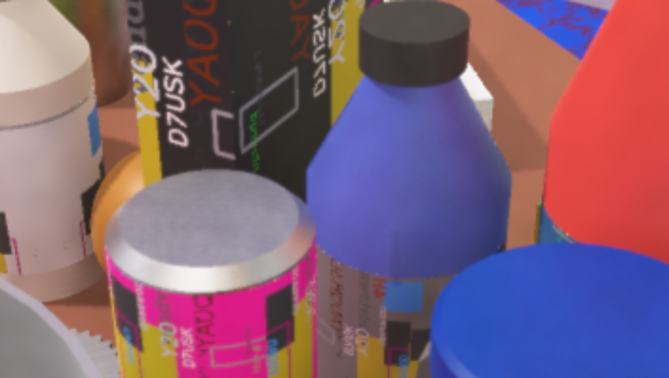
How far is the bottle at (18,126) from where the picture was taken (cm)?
44.2 centimetres

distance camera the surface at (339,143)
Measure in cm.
34.0 centimetres

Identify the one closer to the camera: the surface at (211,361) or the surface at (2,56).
the surface at (211,361)

